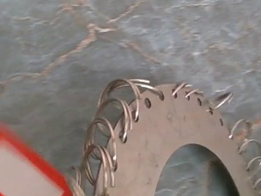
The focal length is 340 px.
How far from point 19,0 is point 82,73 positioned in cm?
4.4

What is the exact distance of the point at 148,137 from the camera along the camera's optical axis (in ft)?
0.429

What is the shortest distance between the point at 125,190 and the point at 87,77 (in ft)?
0.215

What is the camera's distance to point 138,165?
0.402 ft

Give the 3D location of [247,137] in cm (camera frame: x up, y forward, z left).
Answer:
(-2.4, 20.5, -7.2)

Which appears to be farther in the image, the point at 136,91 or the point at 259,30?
the point at 259,30

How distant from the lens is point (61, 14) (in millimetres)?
164

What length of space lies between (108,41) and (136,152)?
71 mm

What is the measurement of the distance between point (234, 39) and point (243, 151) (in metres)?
0.078

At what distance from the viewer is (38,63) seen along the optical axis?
0.151 m

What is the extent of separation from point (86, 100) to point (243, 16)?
0.464 feet

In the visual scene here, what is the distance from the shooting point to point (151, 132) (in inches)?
5.22

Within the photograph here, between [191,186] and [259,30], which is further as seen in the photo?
[259,30]

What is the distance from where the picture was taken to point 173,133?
0.468ft

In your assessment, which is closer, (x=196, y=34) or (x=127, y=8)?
(x=127, y=8)

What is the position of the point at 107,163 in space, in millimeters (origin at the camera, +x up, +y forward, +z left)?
(-22, 113, 8)

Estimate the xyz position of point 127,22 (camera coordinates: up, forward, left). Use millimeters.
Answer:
(40, 184, 2)

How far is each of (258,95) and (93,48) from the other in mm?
119

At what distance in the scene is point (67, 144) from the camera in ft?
0.483

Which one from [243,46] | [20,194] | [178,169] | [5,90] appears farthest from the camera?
[243,46]

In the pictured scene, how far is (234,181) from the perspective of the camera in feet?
0.573

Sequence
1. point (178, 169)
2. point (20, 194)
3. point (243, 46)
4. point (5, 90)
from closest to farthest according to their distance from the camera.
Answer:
point (20, 194), point (5, 90), point (178, 169), point (243, 46)

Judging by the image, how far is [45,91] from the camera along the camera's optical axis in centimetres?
14.9
